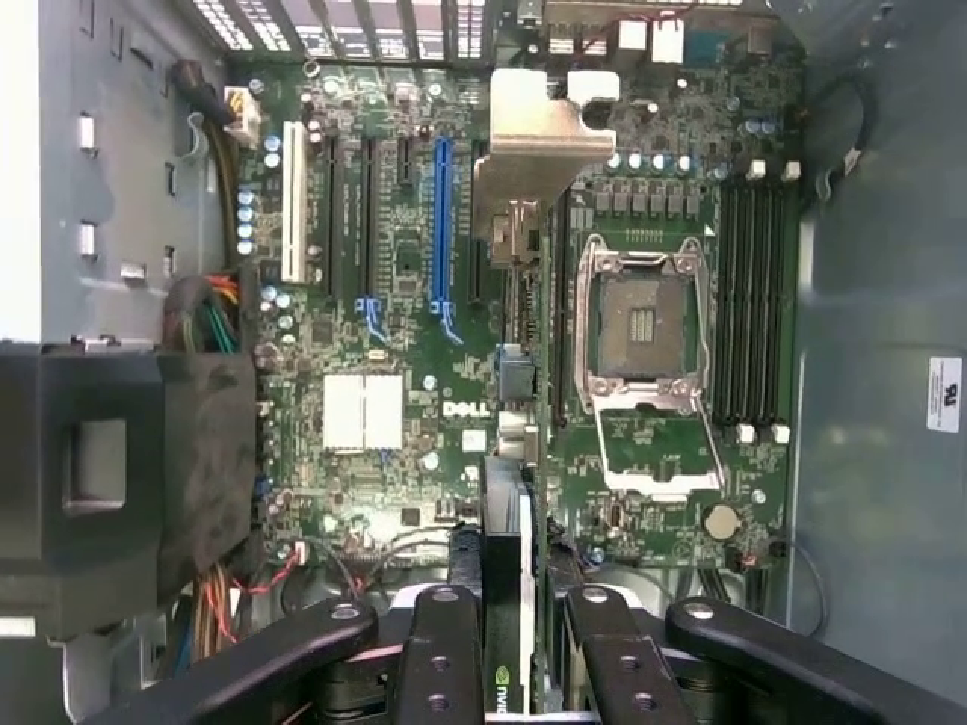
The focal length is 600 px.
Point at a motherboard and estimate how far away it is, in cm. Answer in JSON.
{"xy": [380, 410], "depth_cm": 33.4}
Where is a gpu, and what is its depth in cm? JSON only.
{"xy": [506, 521], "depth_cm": 13.8}
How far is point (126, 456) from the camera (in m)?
0.212
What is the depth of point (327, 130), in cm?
33.1
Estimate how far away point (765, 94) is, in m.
0.340
